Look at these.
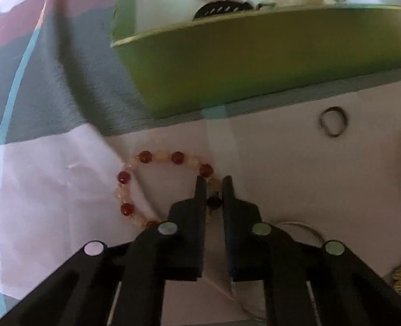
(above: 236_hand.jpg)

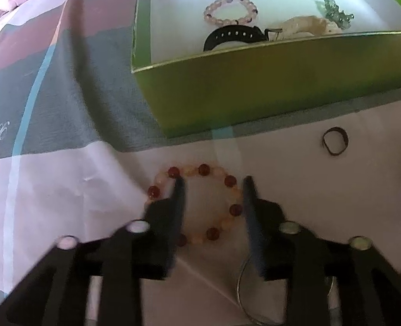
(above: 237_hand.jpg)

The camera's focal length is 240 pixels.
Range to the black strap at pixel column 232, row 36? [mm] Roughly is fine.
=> 183 mm, roughly.
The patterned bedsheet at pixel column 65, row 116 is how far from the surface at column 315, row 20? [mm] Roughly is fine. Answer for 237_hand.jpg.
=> My estimate is 238 mm.
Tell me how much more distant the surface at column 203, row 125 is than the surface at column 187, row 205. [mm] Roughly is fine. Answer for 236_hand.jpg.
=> by 51 mm
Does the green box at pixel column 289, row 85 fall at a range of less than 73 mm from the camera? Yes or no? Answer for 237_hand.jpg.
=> No.
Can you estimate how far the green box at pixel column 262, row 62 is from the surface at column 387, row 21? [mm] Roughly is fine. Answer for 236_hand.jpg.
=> Roughly 87 mm in a straight line.
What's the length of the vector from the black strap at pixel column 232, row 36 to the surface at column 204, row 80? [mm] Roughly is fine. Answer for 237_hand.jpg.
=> Close to 97 mm.
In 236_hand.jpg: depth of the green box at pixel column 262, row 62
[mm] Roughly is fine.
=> Close to 116 mm.
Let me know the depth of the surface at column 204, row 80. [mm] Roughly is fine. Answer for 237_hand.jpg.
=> Looks like 117 mm.
